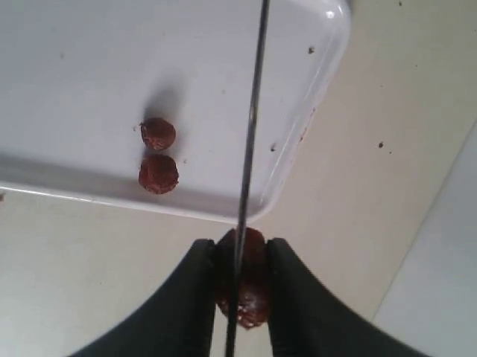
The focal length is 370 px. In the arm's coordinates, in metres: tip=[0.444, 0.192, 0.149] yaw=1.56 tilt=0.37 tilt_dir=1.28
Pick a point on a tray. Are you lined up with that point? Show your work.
Tray: at (90, 67)
Going straight down, the gripper lands at: (242, 267)
Gap right in the picture ≈ -0.038 m
Gap up in the picture ≈ 0.034 m
Picture right, in the arm's axes = (cos(yaw), sin(yaw)) = (cos(1.56), sin(1.56)) = (0.011, 1.000)
Picture up, in the arm's axes = (-sin(yaw), cos(yaw)) = (-1.000, 0.011)
Move = gap right · picture right + gap up · picture up = -0.038 · (0.011, 1.000) + 0.034 · (-1.000, 0.011) = (-0.034, -0.038) m
Target = tip + move = (0.444, 0.192) + (-0.034, -0.038) = (0.410, 0.154) m
Length of the move = √((-0.034)² + (-0.038)²) = 0.051 m
Lined up (within 0.02 m)? 0.051 ≥ 0.02, so no
